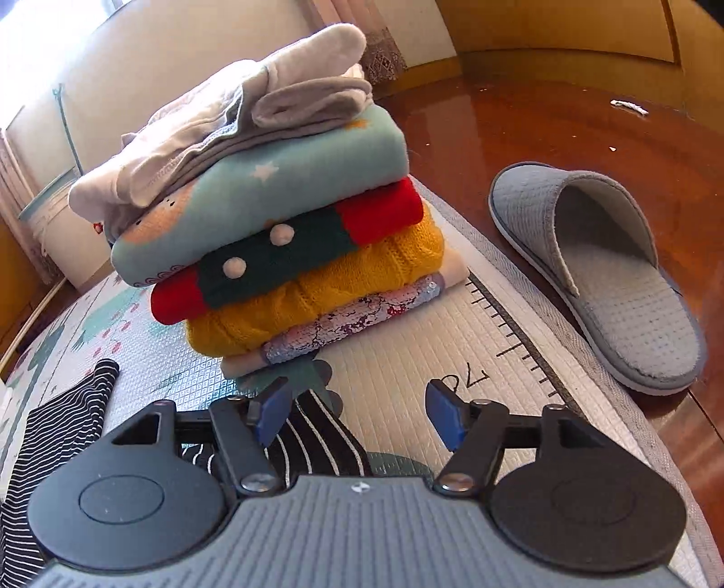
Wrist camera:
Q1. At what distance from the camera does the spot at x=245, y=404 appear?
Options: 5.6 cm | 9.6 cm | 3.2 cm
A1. 9.6 cm

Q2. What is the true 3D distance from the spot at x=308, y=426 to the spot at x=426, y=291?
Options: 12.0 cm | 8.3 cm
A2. 12.0 cm

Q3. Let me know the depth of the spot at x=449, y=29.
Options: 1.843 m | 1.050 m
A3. 1.050 m

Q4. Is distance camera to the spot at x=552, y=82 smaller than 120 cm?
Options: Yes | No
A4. Yes

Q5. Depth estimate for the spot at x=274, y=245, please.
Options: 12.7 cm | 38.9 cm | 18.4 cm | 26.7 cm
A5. 18.4 cm

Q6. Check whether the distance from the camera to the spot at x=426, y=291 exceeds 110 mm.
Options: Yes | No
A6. Yes

